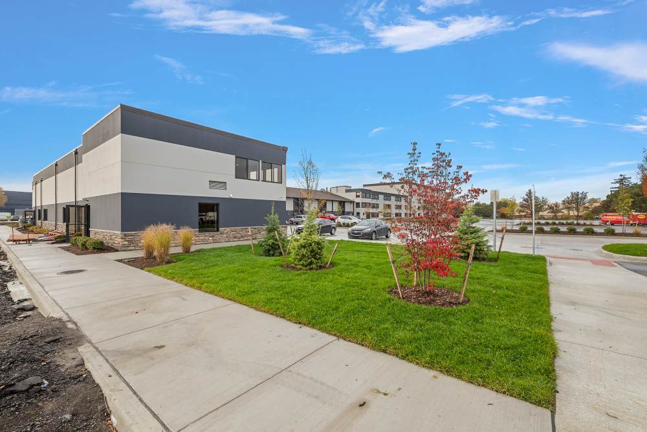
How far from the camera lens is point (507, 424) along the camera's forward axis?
2375 millimetres

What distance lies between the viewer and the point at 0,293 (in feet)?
23.6

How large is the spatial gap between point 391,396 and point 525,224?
42.1 meters

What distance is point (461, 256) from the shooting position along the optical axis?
35.0 feet

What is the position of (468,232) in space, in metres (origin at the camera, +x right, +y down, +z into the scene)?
(5.27, 0.59, 10.37)

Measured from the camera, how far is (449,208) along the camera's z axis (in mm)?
5355

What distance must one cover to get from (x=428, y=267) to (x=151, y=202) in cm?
1366

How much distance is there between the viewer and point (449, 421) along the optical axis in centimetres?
240

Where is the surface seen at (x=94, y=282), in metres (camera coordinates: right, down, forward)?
(-5.98, 1.74, 7.46)

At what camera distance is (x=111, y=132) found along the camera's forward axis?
13727mm

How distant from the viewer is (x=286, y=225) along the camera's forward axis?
69.2 ft

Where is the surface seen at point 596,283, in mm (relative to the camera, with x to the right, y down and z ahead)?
(7200, 1772, 7523)

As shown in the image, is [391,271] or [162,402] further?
[391,271]

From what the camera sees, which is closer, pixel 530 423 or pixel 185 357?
pixel 530 423

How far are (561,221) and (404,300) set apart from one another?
5741 centimetres

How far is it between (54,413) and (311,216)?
23.6ft

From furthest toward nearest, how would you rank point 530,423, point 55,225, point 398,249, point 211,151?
point 55,225, point 211,151, point 398,249, point 530,423

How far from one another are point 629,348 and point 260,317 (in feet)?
17.4

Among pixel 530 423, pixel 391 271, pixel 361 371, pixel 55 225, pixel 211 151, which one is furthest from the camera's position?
pixel 55 225

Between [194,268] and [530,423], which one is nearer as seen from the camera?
[530,423]

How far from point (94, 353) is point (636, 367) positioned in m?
6.64

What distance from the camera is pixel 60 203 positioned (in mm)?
23344

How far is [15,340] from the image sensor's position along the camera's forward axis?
4.24m
